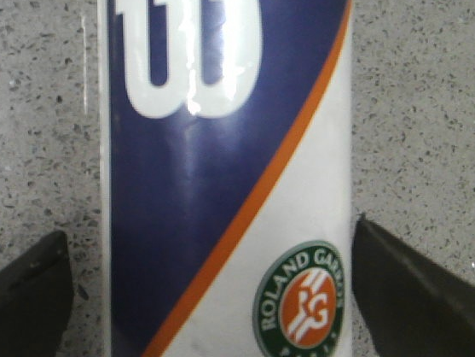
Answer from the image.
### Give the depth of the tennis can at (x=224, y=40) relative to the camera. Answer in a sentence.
The tennis can at (x=224, y=40) lies at roughly 3.1 in from the camera.

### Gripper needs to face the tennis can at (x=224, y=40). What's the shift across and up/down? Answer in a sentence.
In the wrist camera view, aligning the jaws with the tennis can at (x=224, y=40) takes a move of 0.0 in to the right and 2.4 in up.

